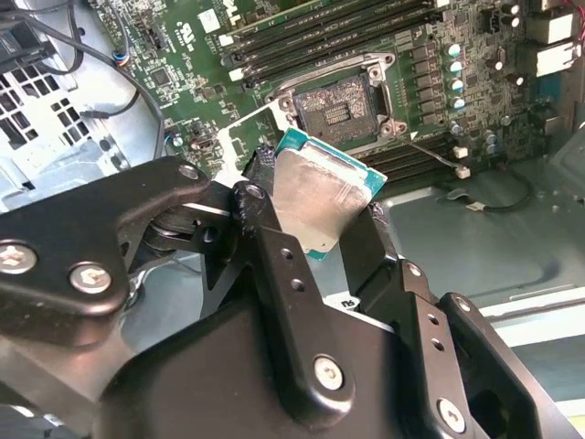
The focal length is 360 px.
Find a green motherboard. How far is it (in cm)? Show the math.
Location: (364, 73)
Endpoints: (153, 93), (534, 93)
Size in pixels = 534 − 153 = 381 px
Actual size ≈ 29.9 cm
Depth = focal length × actual size / size in pixels = 360 × 29.9 / 381 = 28.3 cm
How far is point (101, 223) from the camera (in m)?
0.071
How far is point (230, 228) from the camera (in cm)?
10.6
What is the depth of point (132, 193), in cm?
8.4
